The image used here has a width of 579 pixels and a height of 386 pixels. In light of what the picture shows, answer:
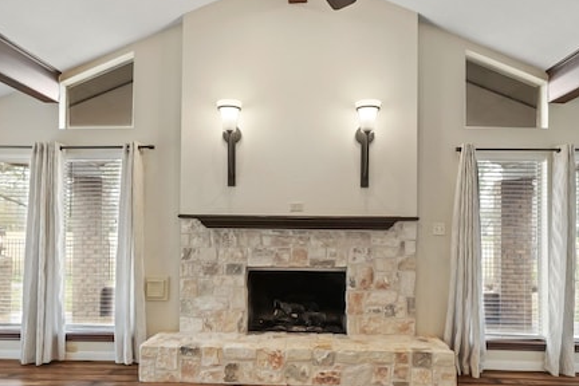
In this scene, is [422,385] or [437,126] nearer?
[422,385]

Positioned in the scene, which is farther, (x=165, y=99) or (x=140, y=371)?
(x=165, y=99)

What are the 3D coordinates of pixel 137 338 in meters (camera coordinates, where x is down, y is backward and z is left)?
(1.32, -4.42, 1.38)

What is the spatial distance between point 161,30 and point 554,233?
3.99m

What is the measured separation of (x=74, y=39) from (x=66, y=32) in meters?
0.15

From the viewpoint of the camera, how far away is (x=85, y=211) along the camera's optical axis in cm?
471

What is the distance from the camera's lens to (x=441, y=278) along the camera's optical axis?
4426mm

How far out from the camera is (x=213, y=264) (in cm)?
443

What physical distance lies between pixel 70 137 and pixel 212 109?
4.71ft

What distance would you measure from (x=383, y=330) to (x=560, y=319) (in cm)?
152

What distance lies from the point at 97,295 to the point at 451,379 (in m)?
3.24

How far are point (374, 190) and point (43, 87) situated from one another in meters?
3.03

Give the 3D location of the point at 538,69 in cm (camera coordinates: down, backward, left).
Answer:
(-110, -453, -222)

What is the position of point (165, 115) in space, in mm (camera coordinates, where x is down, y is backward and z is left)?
(-714, -4683, 1157)

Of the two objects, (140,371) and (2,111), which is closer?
(140,371)

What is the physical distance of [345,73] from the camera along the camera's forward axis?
4.43 m

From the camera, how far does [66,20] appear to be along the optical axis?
3909 mm

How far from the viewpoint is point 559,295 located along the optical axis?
4267 mm

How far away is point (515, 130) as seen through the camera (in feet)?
14.8

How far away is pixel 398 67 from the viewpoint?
4424 millimetres

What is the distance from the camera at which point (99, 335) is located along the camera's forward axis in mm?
4538
